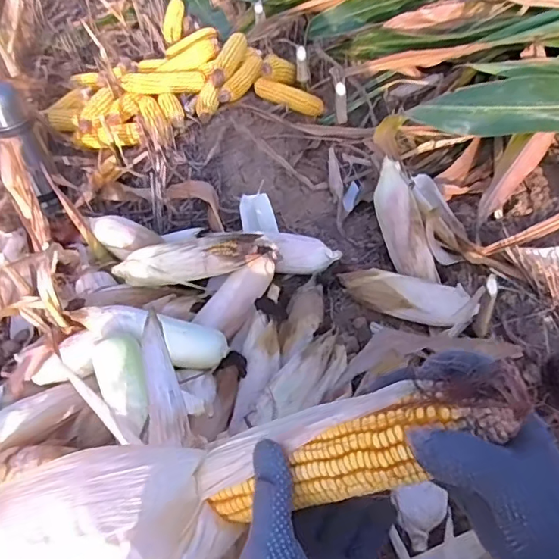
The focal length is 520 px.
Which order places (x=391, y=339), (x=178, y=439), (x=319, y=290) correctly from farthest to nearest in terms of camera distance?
1. (x=319, y=290)
2. (x=391, y=339)
3. (x=178, y=439)

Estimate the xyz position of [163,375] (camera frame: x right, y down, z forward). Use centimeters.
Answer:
(-10.2, 8.4, 45.1)

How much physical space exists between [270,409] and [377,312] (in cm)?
29.3

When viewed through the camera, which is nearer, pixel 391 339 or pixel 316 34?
pixel 391 339

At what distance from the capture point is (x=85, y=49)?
1.73 meters

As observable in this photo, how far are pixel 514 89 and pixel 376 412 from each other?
963 mm

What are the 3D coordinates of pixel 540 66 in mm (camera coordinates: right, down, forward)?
(559, -457, 1107)

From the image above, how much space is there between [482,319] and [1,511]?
705mm

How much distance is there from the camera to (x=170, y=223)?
1067 millimetres

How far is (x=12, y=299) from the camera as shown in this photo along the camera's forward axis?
1.00 m

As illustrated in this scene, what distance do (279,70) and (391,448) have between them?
1.31 m

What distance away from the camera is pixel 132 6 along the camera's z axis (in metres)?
1.86

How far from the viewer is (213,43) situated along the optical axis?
4.922ft

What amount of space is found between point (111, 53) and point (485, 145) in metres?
1.28

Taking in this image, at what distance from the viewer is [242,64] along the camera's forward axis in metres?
1.41

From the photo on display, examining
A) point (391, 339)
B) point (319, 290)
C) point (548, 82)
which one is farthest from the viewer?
point (548, 82)

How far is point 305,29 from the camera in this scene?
1.61 meters

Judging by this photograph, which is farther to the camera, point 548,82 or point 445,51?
point 445,51

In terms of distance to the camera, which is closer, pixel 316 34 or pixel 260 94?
pixel 260 94

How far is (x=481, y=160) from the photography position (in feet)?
3.70

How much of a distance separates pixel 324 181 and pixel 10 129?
69.2 cm

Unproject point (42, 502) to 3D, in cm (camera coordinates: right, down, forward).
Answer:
(-13.4, 12.6, 29.3)

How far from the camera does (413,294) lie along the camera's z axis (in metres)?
0.85
